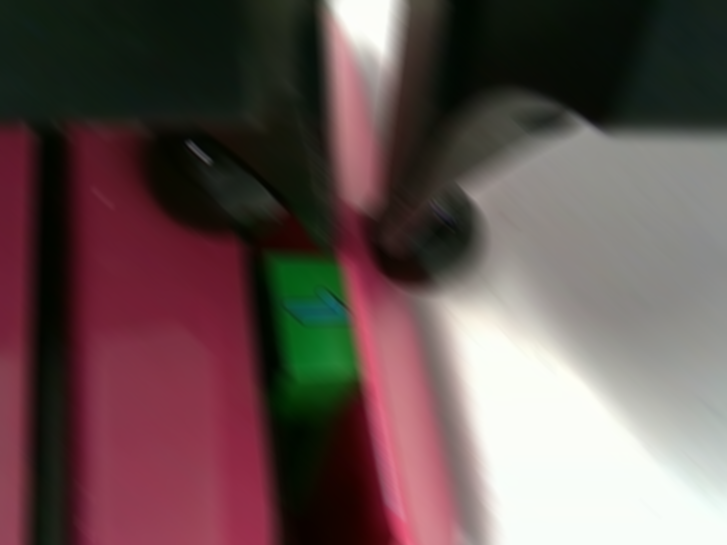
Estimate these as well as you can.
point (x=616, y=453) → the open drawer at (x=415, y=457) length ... 6 centimeters
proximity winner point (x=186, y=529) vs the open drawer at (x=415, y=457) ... point (x=186, y=529)
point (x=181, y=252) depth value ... 11 centimeters
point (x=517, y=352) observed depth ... 18 centimeters
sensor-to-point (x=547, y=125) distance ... 8 centimeters
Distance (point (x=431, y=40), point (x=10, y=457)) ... 7 centimeters
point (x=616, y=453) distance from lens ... 16 centimeters
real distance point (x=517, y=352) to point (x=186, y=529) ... 12 centimeters
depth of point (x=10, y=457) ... 7 centimeters
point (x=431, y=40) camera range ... 8 centimeters
